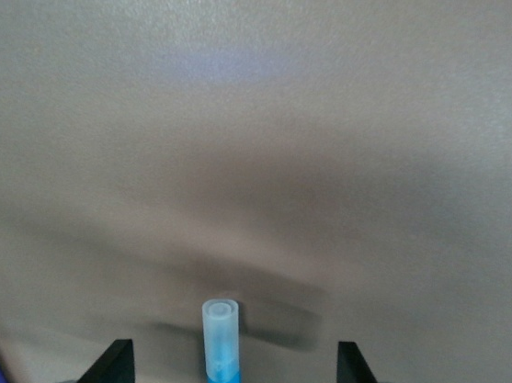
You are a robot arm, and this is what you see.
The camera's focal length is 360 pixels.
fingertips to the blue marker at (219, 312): 24 millimetres
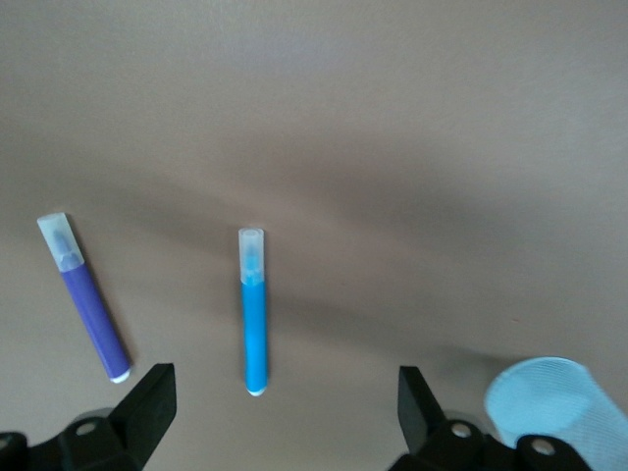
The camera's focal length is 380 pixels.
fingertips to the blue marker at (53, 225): 184 millimetres
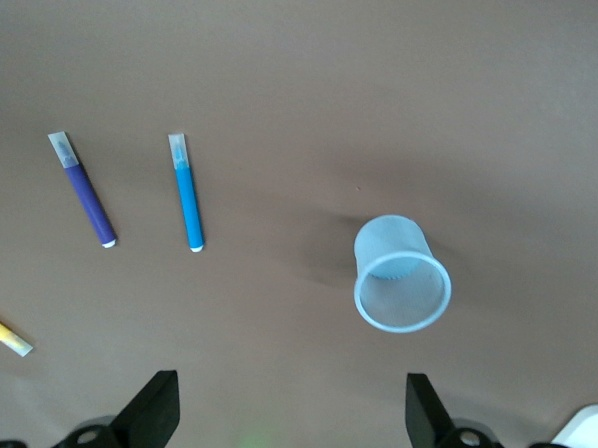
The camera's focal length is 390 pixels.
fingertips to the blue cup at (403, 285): 300 millimetres
